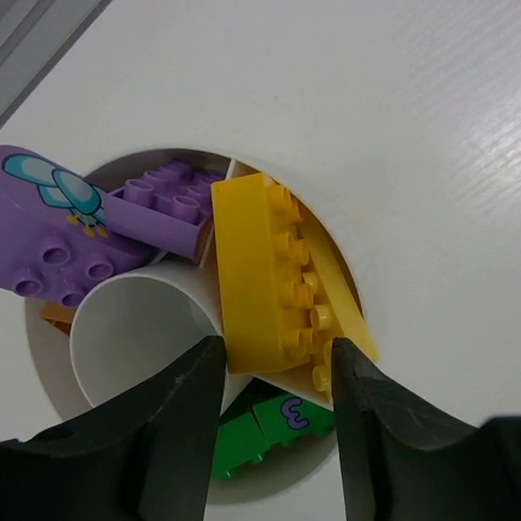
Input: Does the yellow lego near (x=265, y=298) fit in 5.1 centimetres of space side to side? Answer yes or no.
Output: Yes.
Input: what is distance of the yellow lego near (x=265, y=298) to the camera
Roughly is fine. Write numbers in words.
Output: Fourteen centimetres.
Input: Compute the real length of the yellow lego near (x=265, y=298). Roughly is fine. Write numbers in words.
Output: Six centimetres.
